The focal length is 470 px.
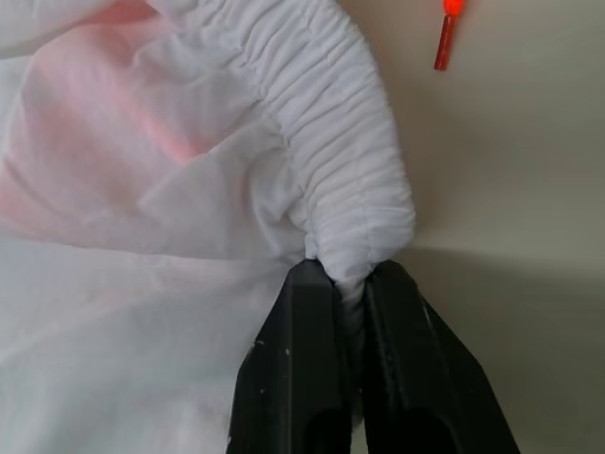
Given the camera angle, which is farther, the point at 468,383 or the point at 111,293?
the point at 111,293

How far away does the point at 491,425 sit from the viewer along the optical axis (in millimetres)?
59

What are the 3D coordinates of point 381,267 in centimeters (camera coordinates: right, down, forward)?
(1.3, 0.7, 7.7)

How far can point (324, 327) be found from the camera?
6.8cm

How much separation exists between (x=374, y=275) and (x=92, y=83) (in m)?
0.062

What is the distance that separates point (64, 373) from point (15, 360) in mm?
13

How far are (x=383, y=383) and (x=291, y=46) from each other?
0.056m

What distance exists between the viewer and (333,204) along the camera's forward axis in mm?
80

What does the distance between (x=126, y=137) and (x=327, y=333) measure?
5.2 centimetres

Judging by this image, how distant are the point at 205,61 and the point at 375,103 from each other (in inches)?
1.31

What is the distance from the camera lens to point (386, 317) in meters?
0.069

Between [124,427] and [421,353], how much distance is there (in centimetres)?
6.5

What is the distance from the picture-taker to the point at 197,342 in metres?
0.090

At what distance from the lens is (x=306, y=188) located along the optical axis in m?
0.083

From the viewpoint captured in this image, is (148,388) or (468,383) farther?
(148,388)

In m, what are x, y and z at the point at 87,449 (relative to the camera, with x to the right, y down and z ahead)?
(-0.045, 0.047, 0.096)

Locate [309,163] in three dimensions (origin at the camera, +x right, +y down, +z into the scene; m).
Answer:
(0.001, -0.011, 0.081)

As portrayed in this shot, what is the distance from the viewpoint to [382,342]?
2.66 inches

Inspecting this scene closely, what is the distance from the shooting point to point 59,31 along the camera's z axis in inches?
3.42

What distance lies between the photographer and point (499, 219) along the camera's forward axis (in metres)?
0.089
